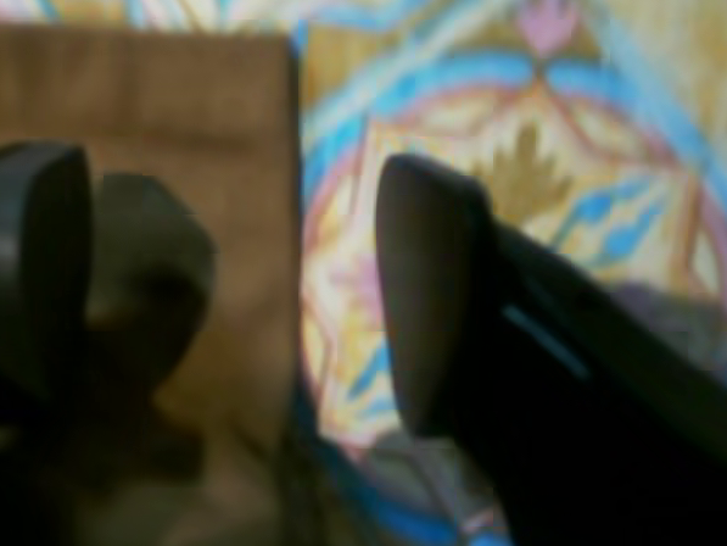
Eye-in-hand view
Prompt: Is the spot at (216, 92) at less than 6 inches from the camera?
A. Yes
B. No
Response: A

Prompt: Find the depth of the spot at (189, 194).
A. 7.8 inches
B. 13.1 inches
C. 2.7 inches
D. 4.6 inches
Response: D

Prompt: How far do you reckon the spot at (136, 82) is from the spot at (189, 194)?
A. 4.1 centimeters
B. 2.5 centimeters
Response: B

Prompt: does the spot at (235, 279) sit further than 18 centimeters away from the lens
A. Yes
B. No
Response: B

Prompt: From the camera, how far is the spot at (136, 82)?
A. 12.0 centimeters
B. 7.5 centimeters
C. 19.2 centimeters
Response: A

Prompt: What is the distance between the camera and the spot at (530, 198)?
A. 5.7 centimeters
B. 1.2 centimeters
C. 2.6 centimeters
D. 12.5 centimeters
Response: D

